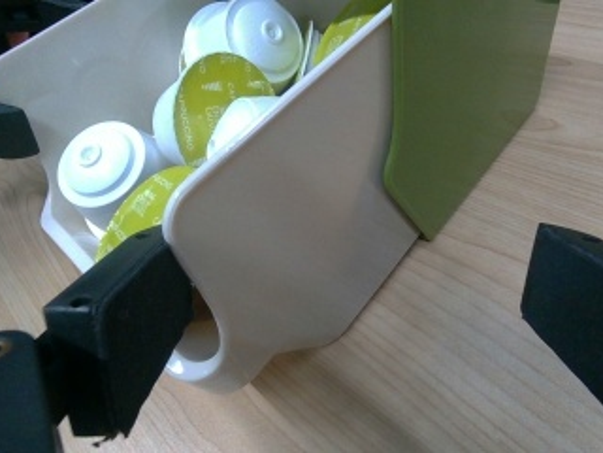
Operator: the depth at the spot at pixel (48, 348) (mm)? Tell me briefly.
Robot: 58 millimeters from the camera.
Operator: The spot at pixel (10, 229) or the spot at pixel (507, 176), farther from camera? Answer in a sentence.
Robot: The spot at pixel (10, 229) sits farther back.
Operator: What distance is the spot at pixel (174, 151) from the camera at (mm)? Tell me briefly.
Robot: Somewhere near 157 millimeters.
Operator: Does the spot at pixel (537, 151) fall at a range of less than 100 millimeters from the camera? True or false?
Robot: false
